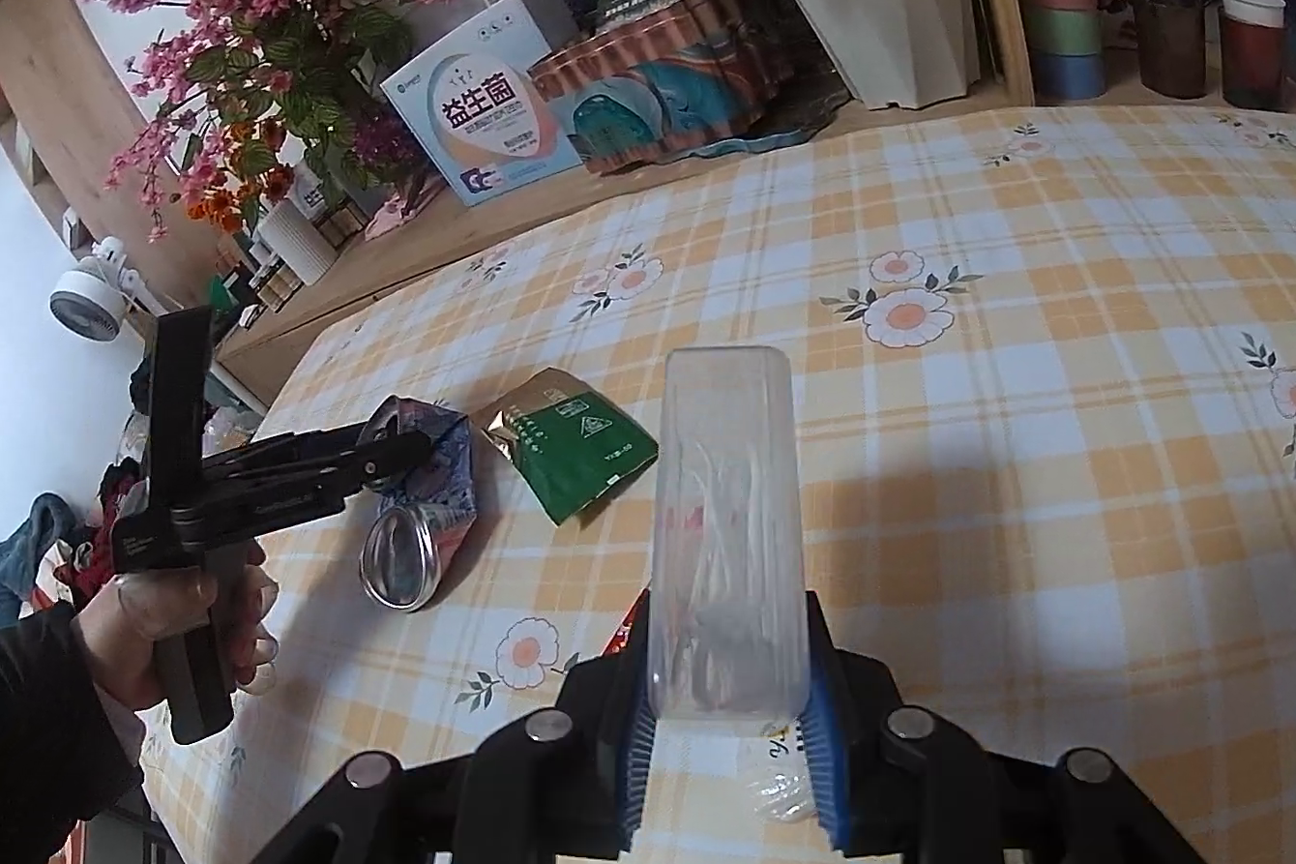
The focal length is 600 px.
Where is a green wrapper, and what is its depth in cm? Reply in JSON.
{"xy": [567, 438], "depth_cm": 25.6}
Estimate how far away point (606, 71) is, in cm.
44.6
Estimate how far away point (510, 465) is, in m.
0.284
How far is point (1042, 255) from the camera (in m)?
0.238
